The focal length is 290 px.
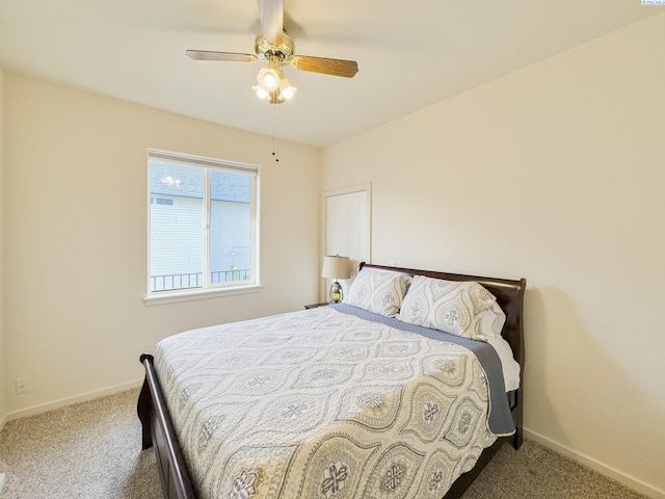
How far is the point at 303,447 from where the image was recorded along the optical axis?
934mm

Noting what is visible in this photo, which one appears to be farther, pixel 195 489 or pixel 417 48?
pixel 417 48

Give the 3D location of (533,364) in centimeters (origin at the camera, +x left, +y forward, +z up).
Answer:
(-146, 207, -83)

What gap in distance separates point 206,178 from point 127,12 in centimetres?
170

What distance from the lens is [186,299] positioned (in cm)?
302

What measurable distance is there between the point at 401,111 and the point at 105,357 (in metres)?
3.63

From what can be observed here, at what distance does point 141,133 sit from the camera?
2.73 metres

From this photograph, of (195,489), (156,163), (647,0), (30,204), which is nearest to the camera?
(195,489)

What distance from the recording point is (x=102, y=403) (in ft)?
8.09

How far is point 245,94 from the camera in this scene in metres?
2.48

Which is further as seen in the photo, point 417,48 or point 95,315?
point 95,315

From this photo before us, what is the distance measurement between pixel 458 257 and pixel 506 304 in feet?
1.84

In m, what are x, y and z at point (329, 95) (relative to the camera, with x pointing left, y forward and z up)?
(0.02, 2.48, 1.34)

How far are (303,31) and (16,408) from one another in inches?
138

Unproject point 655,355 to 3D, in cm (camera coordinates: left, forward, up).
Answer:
(-183, 162, -60)

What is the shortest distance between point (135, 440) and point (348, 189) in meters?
3.07

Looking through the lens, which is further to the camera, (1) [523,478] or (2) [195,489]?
(1) [523,478]

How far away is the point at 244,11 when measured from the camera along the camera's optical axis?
1587 mm

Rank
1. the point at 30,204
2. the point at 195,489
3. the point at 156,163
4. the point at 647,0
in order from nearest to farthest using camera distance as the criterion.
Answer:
the point at 195,489
the point at 647,0
the point at 30,204
the point at 156,163

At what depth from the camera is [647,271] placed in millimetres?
1635

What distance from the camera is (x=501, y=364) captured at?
1817 mm

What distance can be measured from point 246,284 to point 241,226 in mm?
722

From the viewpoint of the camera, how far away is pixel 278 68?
66.9 inches
